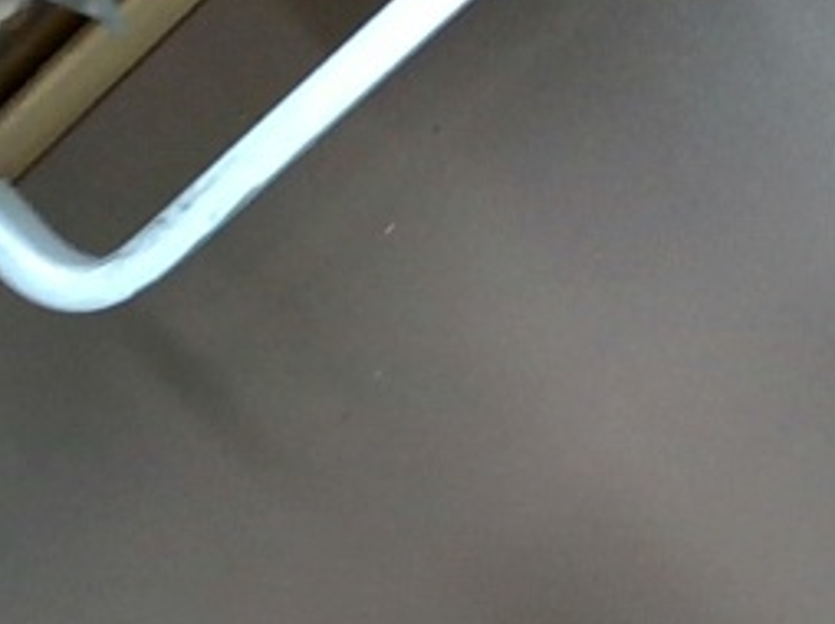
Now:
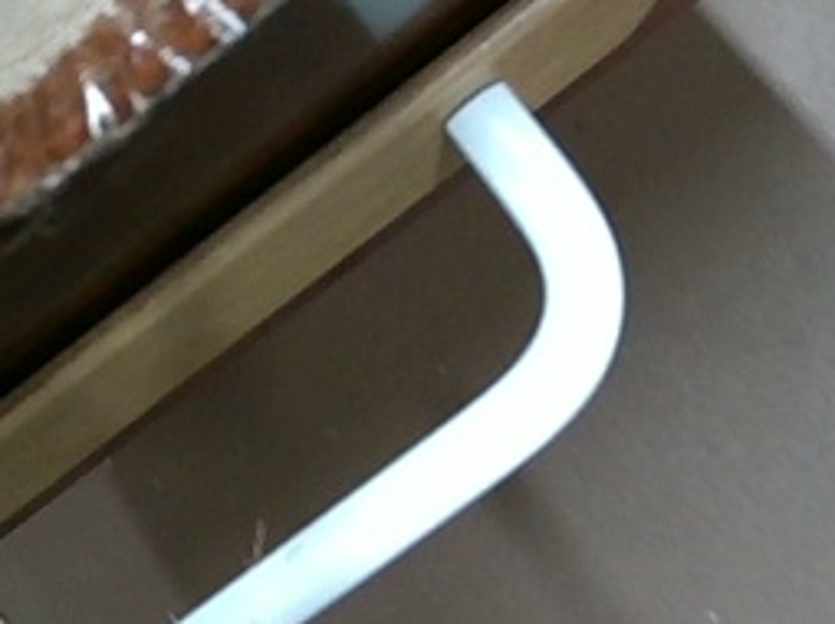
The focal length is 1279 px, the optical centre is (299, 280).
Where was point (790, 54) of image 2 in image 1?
out of view
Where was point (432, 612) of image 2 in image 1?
out of view
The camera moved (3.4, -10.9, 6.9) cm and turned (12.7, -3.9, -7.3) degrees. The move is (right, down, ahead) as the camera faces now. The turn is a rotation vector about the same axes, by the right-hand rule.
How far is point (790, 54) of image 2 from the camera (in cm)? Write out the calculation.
Match in image 1: out of view, so can't triangulate
Estimated depth ≈ 26.6 cm
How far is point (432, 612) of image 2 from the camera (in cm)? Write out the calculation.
Match in image 1: out of view, so can't triangulate
Estimated depth ≈ 26.8 cm
